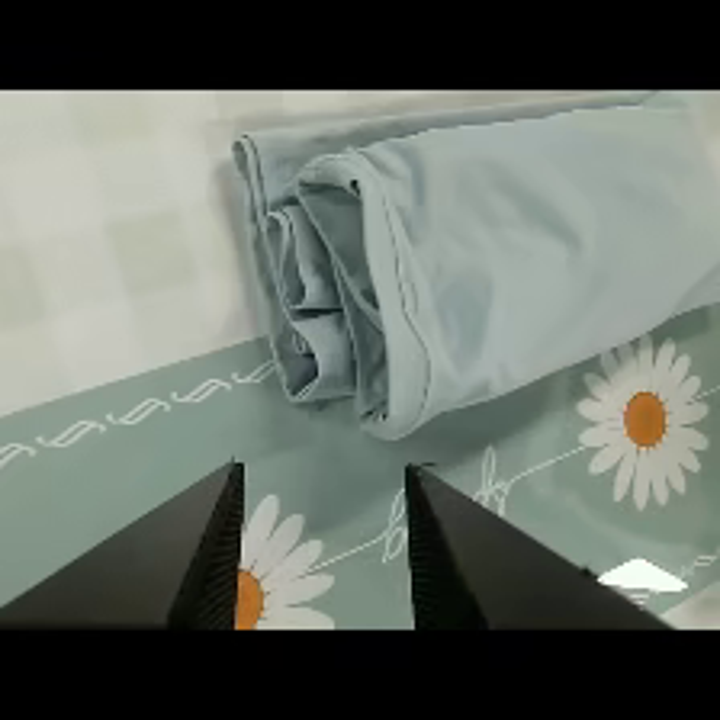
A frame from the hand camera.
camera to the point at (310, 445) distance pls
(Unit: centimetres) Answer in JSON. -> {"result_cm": 43.0}
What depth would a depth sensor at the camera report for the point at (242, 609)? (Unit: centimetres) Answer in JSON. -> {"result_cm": 41.0}
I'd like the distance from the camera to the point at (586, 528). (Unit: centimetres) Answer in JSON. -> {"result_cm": 51.0}
